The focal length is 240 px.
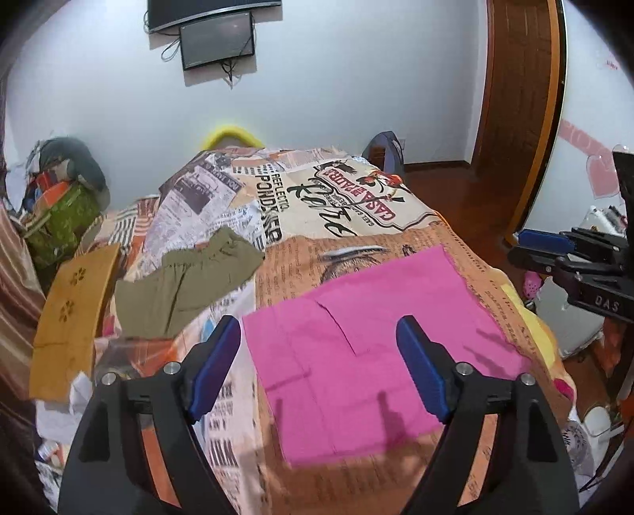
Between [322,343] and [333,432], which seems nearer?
[333,432]

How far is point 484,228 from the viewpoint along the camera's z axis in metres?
1.347

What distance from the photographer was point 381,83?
52.23 inches

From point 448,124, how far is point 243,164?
192.6cm

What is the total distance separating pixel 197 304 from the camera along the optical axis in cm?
40.0

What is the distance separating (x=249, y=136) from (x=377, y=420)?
1.511 m

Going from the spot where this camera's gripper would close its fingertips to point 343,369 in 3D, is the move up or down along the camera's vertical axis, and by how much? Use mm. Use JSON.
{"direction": "down", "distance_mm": 78}

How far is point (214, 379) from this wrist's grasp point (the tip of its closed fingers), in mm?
68

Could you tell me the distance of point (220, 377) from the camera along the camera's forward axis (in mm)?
81

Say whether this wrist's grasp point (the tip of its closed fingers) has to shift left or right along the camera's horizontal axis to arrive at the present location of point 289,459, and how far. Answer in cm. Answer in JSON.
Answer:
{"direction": "left", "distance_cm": 2.4}

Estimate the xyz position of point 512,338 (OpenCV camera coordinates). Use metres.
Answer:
(0.303, 0.129, 0.274)

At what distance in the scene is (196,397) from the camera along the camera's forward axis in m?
0.061

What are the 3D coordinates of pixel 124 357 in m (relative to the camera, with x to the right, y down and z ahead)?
(-0.318, 0.169, 0.278)

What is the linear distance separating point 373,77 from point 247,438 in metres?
1.810

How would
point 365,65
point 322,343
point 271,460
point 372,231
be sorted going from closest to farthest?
point 271,460
point 322,343
point 372,231
point 365,65

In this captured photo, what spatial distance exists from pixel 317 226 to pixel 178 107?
127.6 centimetres

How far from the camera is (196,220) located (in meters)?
0.568

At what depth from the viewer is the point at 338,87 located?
4.203 feet

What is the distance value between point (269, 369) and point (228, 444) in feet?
0.305

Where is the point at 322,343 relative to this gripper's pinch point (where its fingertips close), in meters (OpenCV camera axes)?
(0.004, 0.060, 0.119)

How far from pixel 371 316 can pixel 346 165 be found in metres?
0.506

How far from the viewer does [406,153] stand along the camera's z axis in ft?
5.884

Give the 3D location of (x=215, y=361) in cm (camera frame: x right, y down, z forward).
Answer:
(-3.8, 3.9, 7.8)

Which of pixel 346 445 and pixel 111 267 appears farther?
pixel 111 267

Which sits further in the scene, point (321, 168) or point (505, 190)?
point (505, 190)

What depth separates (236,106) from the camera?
1.179 metres

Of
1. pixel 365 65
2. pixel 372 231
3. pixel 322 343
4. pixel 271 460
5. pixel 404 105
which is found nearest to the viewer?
pixel 271 460
